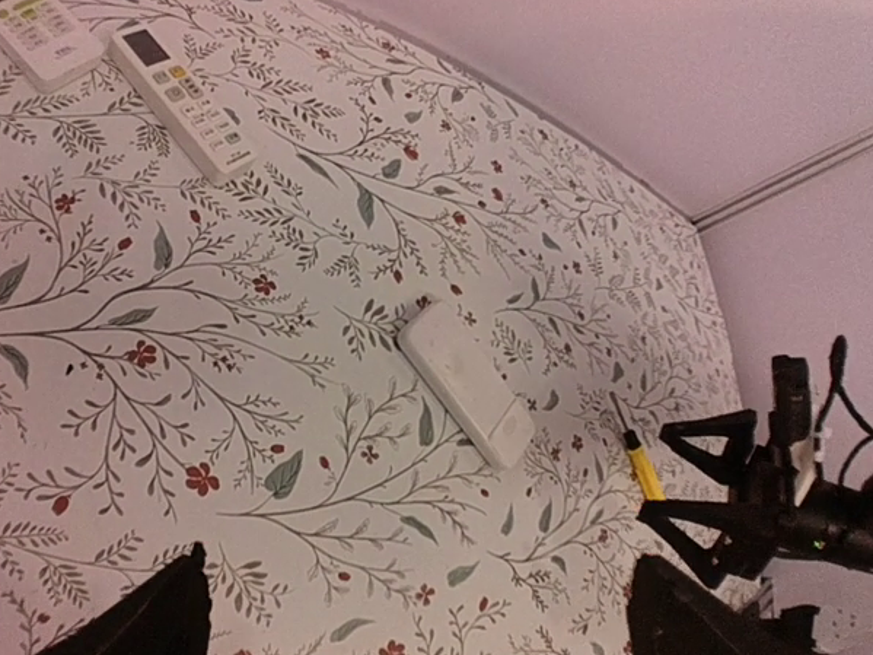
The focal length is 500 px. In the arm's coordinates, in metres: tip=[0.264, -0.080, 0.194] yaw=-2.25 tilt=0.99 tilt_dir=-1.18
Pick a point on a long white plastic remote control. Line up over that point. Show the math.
Long white plastic remote control: at (193, 117)
Spot straight below the gripper: (209, 541)
Gap right in the image ≈ -0.058 m
Gap up in the image ≈ 0.254 m
Image right, in the arm's axes = (cos(yaw), sin(yaw)) = (cos(-2.25), sin(-2.25)) = (-0.628, -0.778)
Image up, in the arm's axes = (-sin(yaw), cos(yaw)) = (0.778, -0.628)
Move = gap right × image right + gap up × image up = -0.058 × (-0.628, -0.778) + 0.254 × (0.778, -0.628) = (0.234, -0.114) m
New position = tip + move = (0.264, -0.080) + (0.234, -0.114) = (0.498, -0.194) m
Distance to move = √(0.234² + (-0.114)²) = 0.260 m
Lined up already (within 0.02 m)? 0.260 ≥ 0.02, so no
